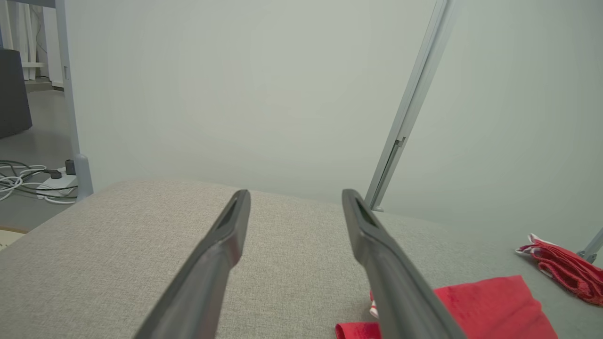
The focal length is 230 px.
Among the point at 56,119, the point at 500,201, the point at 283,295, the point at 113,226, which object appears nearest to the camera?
the point at 283,295

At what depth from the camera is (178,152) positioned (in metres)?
0.727

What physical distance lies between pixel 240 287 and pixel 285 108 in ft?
1.734

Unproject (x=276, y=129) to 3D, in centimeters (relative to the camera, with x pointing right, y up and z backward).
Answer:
(-7.3, 10.9, -71.0)

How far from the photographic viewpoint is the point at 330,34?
615mm

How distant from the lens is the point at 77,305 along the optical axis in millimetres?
204

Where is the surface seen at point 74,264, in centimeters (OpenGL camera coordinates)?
(-24.8, -10.9, -24.3)

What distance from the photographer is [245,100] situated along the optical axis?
26.48 inches

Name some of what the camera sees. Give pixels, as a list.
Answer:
- garment [490, 308]

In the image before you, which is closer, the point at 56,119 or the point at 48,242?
the point at 48,242

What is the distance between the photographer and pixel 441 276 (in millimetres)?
333

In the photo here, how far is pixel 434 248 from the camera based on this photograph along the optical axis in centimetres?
40.4

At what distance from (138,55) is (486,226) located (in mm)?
1286

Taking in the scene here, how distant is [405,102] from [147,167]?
32.90 inches

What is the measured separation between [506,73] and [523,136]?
0.748 feet

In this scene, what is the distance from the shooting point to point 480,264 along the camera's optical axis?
0.386m

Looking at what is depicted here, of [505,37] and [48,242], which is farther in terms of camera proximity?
[505,37]

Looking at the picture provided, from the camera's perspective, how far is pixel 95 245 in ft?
0.900
